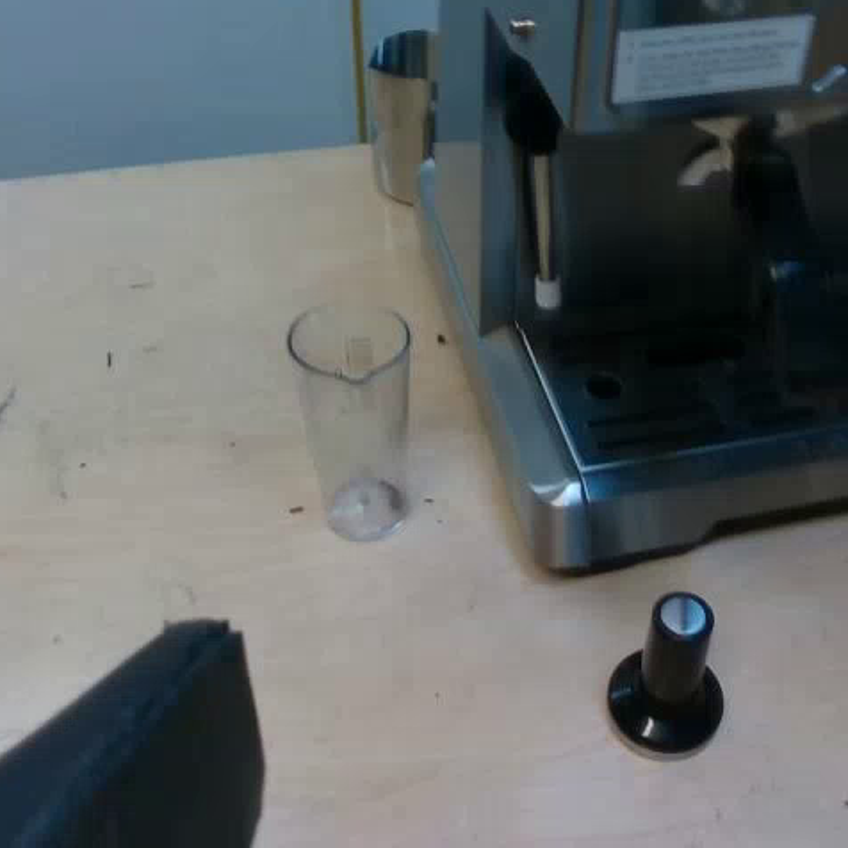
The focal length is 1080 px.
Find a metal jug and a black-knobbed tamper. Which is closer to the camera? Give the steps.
Metal jug: at (398, 109), depth ≈ 67.8 cm
Black-knobbed tamper: at (668, 679), depth ≈ 43.5 cm
Depths: 43.5 < 67.8
Answer: black-knobbed tamper
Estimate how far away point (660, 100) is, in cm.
36.8
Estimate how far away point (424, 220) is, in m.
0.65
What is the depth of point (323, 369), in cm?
48.3
